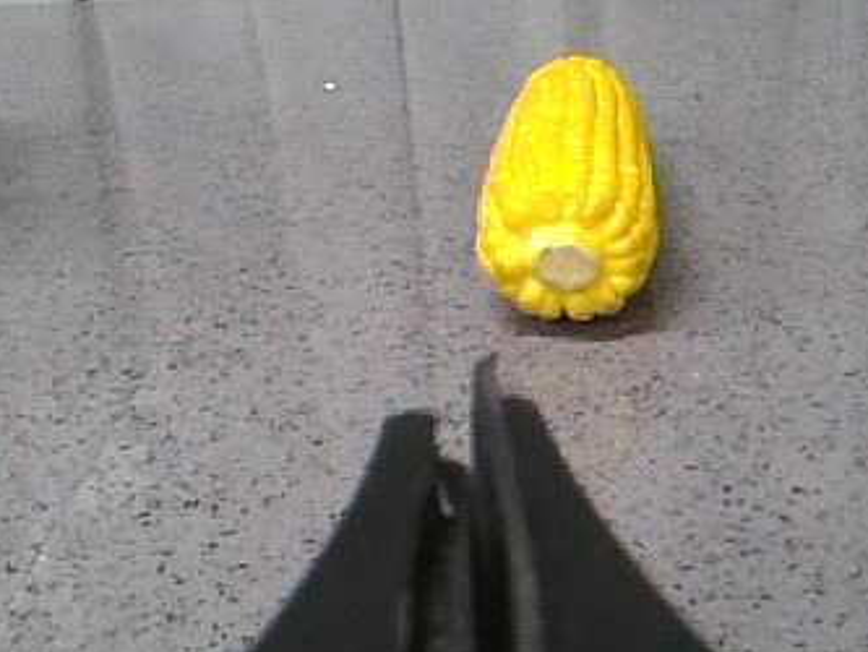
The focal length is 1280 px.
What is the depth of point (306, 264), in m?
0.416
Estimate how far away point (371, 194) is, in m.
0.468
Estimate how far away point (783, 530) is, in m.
0.272
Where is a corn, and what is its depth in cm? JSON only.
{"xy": [569, 189], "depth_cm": 34.8}
